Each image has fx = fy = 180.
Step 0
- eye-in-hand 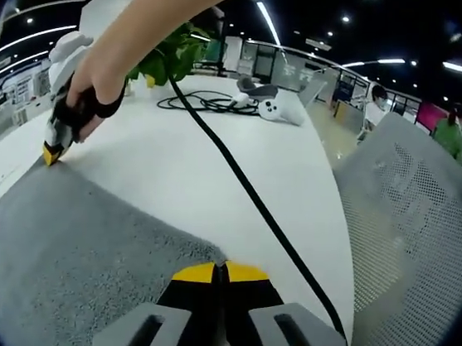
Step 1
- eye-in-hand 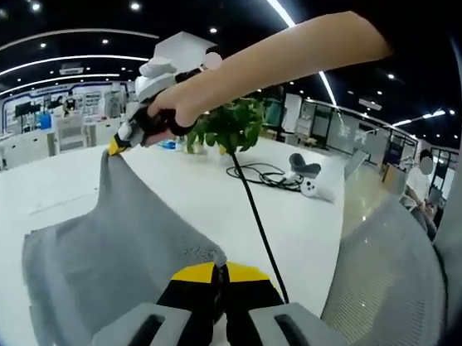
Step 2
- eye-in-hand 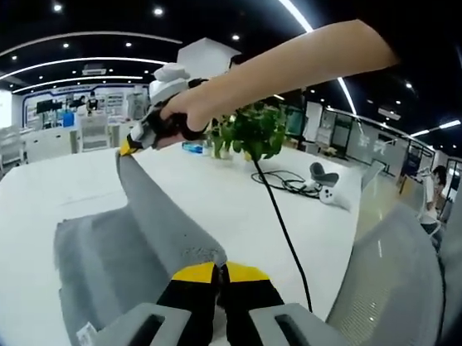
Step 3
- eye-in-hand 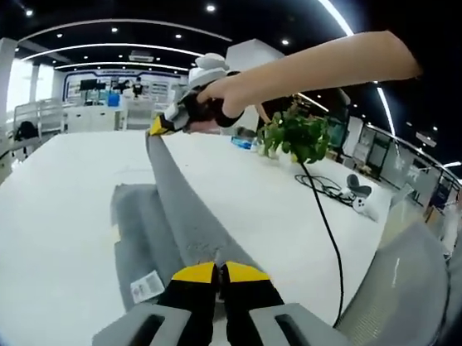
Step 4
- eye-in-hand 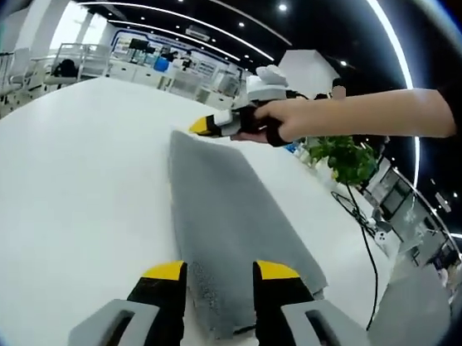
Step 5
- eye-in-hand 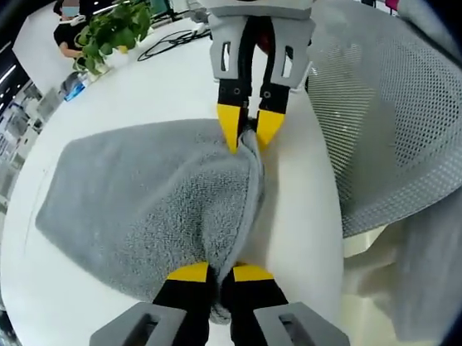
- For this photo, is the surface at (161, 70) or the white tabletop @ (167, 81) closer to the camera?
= white tabletop @ (167, 81)
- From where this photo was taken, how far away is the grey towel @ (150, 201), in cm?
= 13.9
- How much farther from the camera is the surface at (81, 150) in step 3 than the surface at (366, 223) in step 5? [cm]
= 40.5
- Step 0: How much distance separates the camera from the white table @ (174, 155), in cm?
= 24.5
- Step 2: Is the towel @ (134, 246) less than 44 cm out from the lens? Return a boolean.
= true
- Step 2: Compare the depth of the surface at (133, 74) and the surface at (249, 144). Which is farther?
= surface at (133, 74)
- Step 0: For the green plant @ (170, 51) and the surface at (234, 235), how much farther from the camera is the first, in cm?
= 26.2
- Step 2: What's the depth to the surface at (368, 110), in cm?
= 439.5
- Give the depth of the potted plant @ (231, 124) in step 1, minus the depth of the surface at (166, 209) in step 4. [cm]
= 48.9
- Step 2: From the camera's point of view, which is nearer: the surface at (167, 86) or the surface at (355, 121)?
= surface at (167, 86)
